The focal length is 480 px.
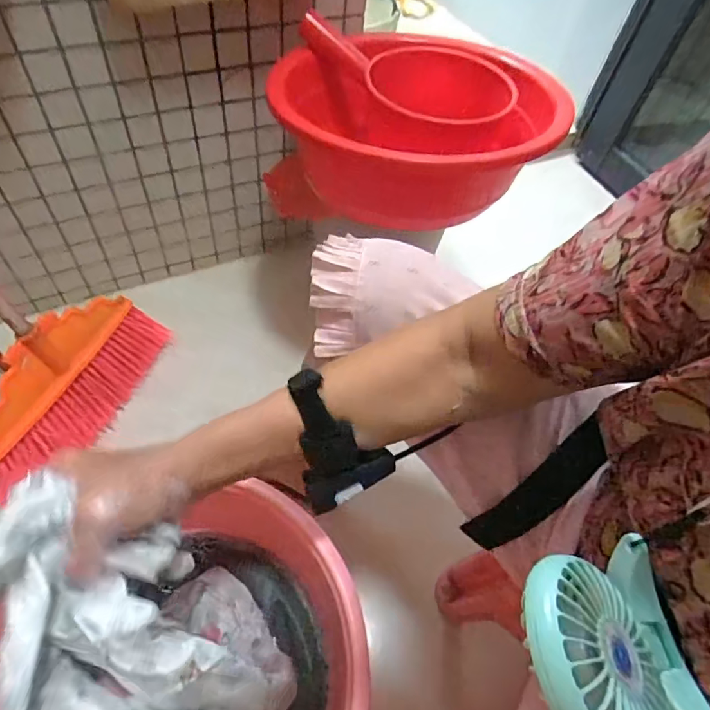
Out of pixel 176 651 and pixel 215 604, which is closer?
pixel 176 651

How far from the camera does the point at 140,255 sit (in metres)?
0.907

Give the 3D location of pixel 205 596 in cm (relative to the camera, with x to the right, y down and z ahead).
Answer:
(-15.1, 24.3, 47.5)

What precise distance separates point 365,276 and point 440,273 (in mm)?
60

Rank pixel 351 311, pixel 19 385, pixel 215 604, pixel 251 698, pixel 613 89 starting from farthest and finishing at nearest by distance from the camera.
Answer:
pixel 613 89, pixel 19 385, pixel 215 604, pixel 351 311, pixel 251 698

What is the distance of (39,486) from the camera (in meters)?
0.273

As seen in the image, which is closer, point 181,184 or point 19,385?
point 19,385

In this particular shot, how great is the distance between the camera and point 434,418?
32.9 centimetres

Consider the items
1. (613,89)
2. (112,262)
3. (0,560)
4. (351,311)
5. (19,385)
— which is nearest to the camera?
(0,560)

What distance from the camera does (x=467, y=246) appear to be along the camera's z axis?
5.007 ft

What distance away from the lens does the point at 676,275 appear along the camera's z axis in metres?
0.221

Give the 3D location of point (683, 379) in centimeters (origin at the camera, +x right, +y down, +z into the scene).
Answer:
(14.2, 1.1, 21.9)

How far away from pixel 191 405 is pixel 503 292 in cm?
68.8

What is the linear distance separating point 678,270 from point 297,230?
86.3 cm

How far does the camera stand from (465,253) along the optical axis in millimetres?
1544

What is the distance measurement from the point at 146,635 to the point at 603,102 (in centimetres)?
149.3

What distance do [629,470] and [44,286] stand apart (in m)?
0.944

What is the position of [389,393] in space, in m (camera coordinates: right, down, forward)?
(0.022, 0.025, 0.318)

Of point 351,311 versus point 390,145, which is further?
point 390,145

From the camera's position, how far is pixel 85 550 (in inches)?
10.28

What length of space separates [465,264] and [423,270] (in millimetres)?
1240

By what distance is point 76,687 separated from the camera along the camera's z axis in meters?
0.265

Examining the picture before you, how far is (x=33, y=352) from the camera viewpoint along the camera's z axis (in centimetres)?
64.6
